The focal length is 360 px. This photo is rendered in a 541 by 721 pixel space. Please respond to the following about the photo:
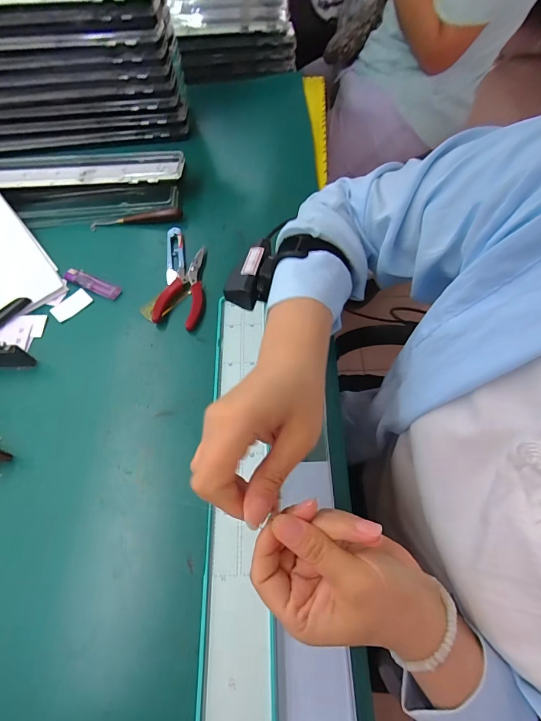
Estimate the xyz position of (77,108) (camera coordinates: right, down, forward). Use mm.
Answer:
(-293, -383, 551)

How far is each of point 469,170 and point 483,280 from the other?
0.078 m

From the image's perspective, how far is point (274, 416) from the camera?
8.47 inches

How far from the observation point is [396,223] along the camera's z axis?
303mm

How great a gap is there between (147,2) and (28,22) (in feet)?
0.522

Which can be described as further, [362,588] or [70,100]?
[70,100]

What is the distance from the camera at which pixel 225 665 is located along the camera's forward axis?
27.4 cm

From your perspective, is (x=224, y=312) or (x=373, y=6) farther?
(x=373, y=6)

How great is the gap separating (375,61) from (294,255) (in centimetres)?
78.4

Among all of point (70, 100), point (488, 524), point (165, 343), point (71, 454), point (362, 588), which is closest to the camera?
point (362, 588)

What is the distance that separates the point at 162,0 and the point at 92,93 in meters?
0.156

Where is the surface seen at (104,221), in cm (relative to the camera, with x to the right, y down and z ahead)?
(-23.5, -19.7, 51.4)

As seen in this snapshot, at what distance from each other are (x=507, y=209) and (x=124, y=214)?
466 millimetres

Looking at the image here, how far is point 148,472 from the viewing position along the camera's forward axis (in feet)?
1.147

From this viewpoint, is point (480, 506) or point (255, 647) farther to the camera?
point (255, 647)

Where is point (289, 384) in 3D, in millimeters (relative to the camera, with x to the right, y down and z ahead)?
(12, 15, 227)

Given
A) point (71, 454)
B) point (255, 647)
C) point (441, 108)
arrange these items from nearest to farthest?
point (255, 647) → point (71, 454) → point (441, 108)

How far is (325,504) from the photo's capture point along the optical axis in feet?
1.088

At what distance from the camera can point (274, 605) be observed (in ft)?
0.710

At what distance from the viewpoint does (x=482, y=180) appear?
0.238 m

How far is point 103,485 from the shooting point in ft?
1.135

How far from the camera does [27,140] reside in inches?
22.82

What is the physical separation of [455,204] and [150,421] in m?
0.330
